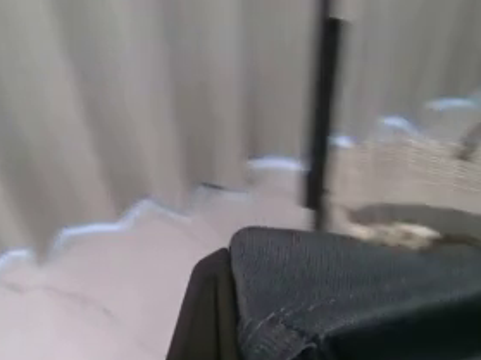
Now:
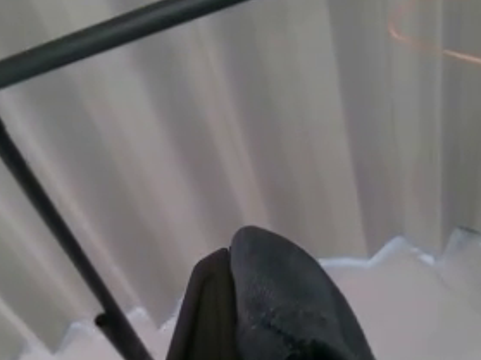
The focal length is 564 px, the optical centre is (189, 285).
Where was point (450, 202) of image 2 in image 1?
[190, 155]
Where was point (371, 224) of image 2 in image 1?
[117, 188]
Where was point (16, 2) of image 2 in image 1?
out of view
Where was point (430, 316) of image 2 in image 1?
[185, 271]
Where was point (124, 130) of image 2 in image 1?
out of view
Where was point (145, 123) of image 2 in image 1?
out of view
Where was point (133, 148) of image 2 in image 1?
out of view
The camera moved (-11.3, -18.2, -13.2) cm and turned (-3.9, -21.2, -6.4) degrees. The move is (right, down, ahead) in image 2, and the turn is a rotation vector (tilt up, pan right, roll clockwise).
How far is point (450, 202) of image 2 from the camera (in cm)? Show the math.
Same point in image 1: (190, 155)
Lens distortion: small
Corrected for the turn = (190, 155) rotated by (3.9, 21.2, 6.4) degrees = (430, 115)
Shift in y = 115 - 202 = -87 px
Pixels from centre = 115 - 285 = -170 px
Depth = (focal length · move down - pixels from centre · move ahead) / shift = (564 · (-18.2) - (-170) · (-13.2)) / (-87) = (-10264.8 - 2244) / (-87) = -12508.8 / (-87) = 143.8 cm
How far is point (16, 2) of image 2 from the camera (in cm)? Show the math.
Same point in image 1: out of view, so can't triangulate
Depth ≈ 101.6 cm
